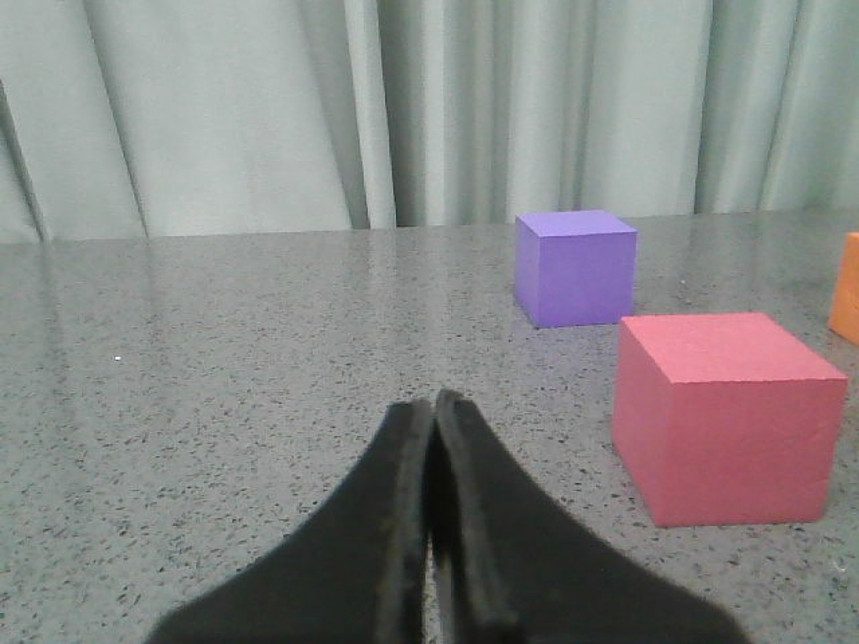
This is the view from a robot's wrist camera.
Sweeping your eyes across the image from right to left, which do you reach first, the purple cube located at column 573, row 255 or the dusty pink-red foam cube located at column 726, row 421? the dusty pink-red foam cube
From the camera, which is not to the left of the other, the purple cube located at column 573, row 255 or the dusty pink-red foam cube located at column 726, row 421? the dusty pink-red foam cube
If the gripper ignored the item closer to the image's top edge, which of the dusty pink-red foam cube located at column 726, row 421 or the purple cube located at column 573, row 255 would it pick? the dusty pink-red foam cube
If someone wrongly assumed the purple cube located at column 573, row 255 and the dusty pink-red foam cube located at column 726, row 421 were equally far from the camera, would they overestimate or underestimate how big the purple cube located at column 573, row 255 is compared with the dusty pink-red foam cube located at column 726, row 421? underestimate
